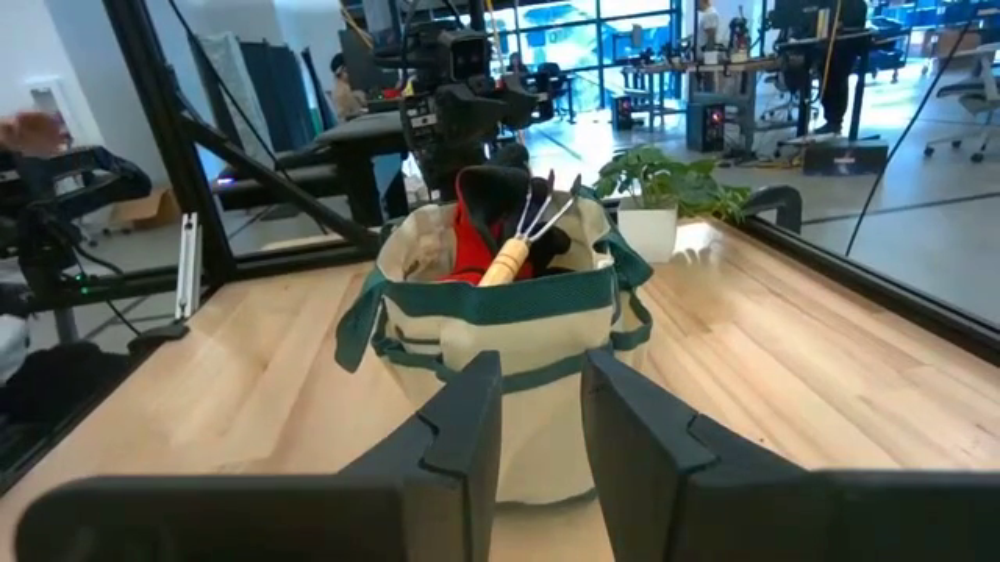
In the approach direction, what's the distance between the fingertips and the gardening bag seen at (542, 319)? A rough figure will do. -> 12cm forward.
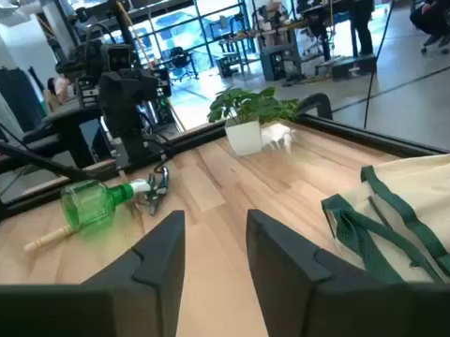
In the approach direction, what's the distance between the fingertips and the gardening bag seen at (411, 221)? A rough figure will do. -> 11cm forward.
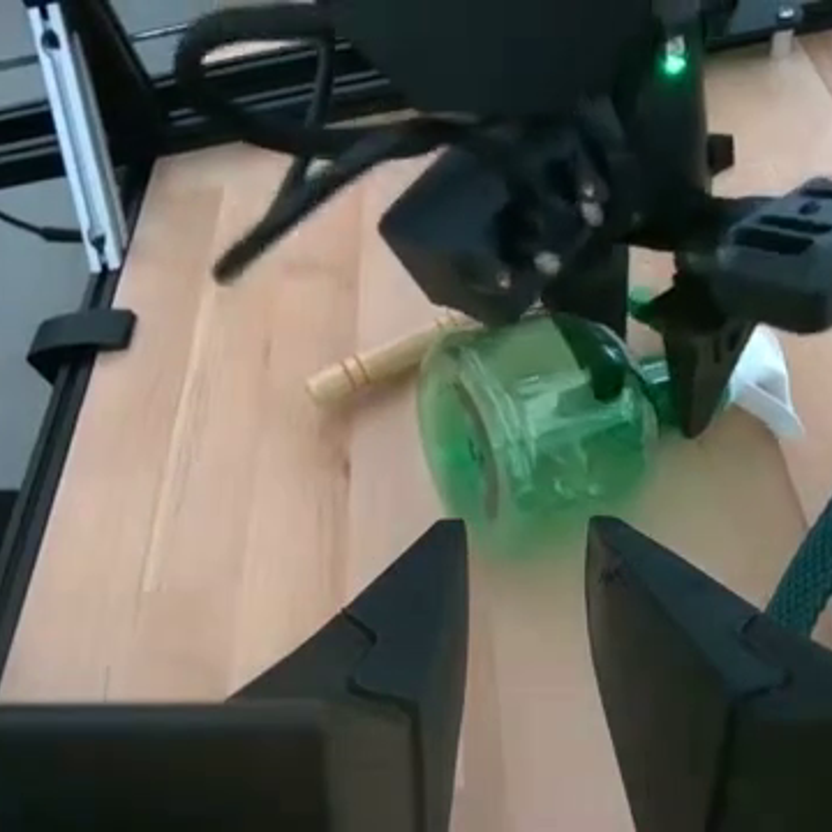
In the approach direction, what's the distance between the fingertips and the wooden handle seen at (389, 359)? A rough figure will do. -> 25cm forward.
